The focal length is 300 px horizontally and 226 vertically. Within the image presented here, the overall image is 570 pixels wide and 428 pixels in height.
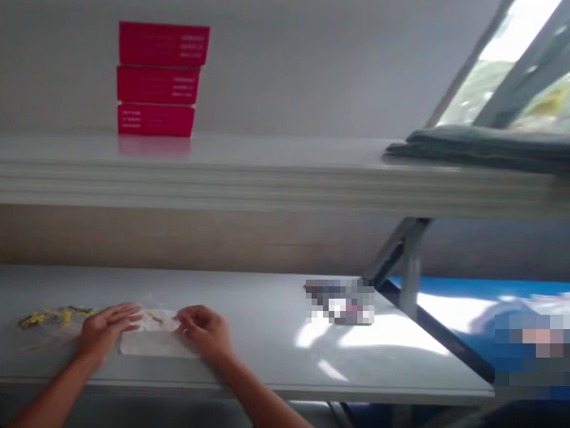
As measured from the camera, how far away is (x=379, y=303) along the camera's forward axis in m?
0.813

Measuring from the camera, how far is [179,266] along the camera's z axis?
1033mm

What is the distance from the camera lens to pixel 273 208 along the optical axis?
0.937 feet

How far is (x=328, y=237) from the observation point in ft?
3.930

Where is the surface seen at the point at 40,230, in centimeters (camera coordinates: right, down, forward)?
(-72.4, 4.4, 75.5)

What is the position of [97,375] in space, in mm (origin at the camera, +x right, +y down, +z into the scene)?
(-279, 344, 376)

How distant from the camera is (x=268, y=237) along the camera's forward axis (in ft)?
3.684

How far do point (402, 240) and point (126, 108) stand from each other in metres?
0.720

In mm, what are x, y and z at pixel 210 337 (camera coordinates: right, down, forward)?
(-101, 251, 436)

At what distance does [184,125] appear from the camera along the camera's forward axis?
0.439 m

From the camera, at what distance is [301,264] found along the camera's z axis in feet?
3.883

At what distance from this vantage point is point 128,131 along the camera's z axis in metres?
0.416

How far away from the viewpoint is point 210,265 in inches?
42.56
